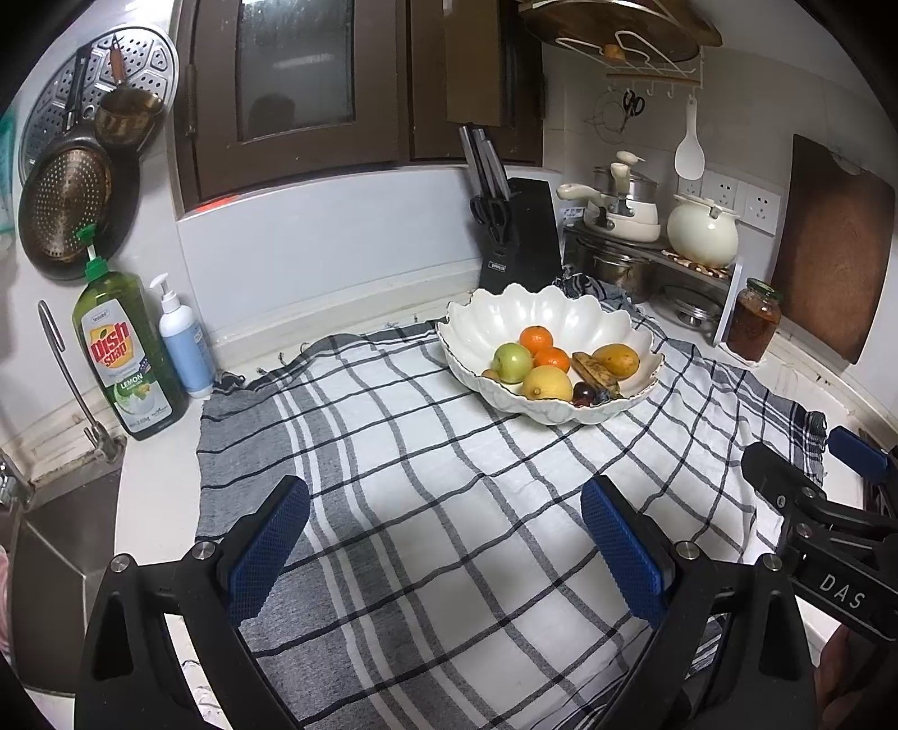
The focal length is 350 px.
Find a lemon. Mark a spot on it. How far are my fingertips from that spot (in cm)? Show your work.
Where the fingertips would meet: pixel (444, 471), depth: about 13.1 cm
Lemon: pixel (546, 383), depth: about 33.4 cm
Ahead = object depth - fingertip depth = 33.4 - 13.1 = 20.3 cm
Right of the fingertips: about 10.1 cm
Down from the fingertips: about -3.2 cm
Total distance = sqrt(ahead^2 + right^2 + down^2) = sqrt(20.3^2 + 10.1^2 + (-3.2)^2) = 22.9 cm
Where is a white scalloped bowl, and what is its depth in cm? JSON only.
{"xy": [562, 315], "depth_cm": 51.0}
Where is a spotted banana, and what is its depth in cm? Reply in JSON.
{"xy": [595, 372], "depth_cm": 39.8}
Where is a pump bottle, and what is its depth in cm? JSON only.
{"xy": [183, 343], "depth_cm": 36.7}
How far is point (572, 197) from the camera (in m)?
0.502
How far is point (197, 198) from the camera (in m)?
0.378
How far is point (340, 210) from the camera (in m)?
0.477
